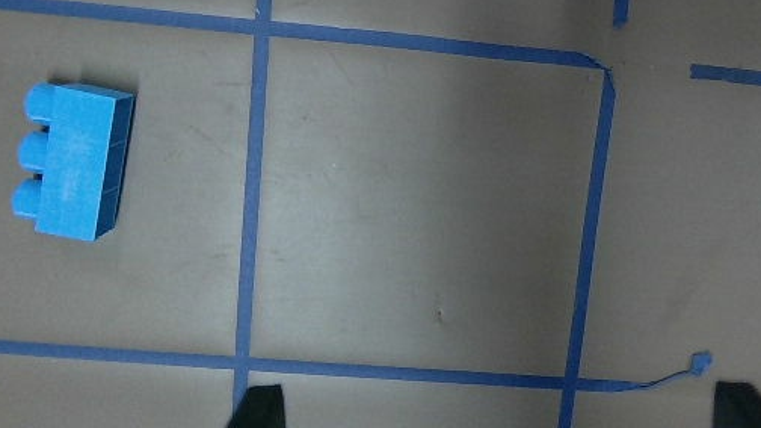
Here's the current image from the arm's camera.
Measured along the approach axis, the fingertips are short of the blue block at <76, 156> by 0.285 m.
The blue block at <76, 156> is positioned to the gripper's left.
